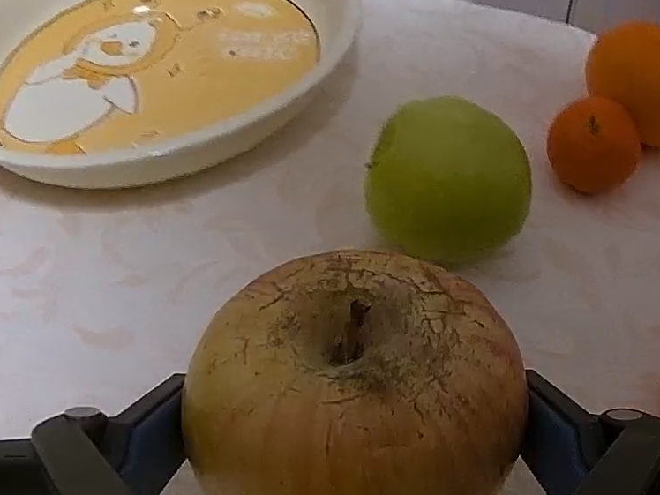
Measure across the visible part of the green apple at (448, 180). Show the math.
Physical span: about 5.4 cm
Opposite edges: (370, 157), (530, 205)
Apparent span = sqrt((530 - 370)^2 + (205 - 157)^2) = 167 px
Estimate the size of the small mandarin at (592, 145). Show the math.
Physical span: about 3.6 cm
Opposite edges: (568, 104), (617, 187)
Apparent span = sqrt((617 - 568)^2 + (187 - 104)^2) = 96 px
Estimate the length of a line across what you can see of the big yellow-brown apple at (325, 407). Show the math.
Physical span: about 6.5 cm
Opposite edges: (182, 407), (526, 407)
Apparent span = 526 - 182 = 344 px
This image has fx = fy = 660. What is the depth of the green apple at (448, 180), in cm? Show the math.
Depth = focal length * physical span / apparent span = 660 * 5.4 / 167 = 21.3 cm
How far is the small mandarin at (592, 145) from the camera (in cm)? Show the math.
Depth = focal length * physical span / apparent span = 660 * 3.6 / 96 = 24.8 cm
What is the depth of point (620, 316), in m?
0.210
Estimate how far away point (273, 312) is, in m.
0.127
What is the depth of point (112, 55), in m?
0.302
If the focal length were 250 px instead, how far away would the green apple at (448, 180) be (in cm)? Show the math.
Depth = focal length * physical span / apparent span = 250 * 5.4 / 167 = 8.1 cm
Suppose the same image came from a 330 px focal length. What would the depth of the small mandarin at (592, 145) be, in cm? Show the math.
Depth = focal length * physical span / apparent span = 330 * 3.6 / 96 = 12.4 cm
